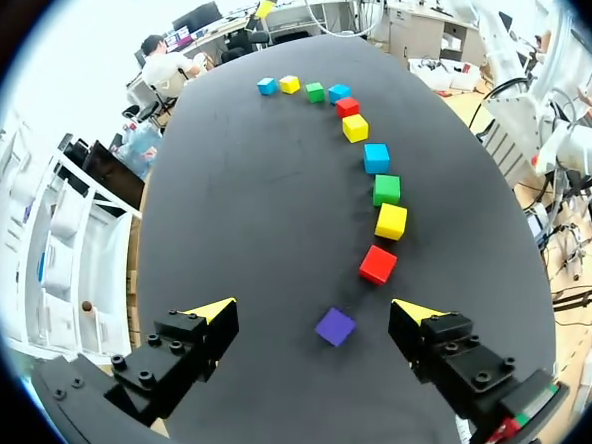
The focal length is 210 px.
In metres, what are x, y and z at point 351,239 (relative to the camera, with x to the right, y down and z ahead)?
(0.067, 0.021, 0.248)

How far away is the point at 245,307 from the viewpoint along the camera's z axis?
24.2 centimetres

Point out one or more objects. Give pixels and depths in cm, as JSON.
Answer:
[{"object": "purple cube", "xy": [333, 325], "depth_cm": 18.6}]

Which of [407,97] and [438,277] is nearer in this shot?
[438,277]

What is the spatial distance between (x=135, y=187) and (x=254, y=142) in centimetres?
176.6

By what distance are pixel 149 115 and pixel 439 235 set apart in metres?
2.54

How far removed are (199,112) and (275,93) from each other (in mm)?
220

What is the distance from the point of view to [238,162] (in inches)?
13.59

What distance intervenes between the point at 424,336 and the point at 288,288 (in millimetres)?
190

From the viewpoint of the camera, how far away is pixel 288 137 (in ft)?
1.13

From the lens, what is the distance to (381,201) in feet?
0.80

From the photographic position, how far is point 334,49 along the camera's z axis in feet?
1.60

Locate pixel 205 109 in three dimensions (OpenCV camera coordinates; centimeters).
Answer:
(-24.7, -30.0, 47.0)

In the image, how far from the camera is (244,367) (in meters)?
0.21

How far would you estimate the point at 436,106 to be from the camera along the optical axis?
31.0cm

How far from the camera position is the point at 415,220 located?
0.24m

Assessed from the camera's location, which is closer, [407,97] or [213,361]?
[213,361]

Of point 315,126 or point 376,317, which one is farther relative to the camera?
point 315,126
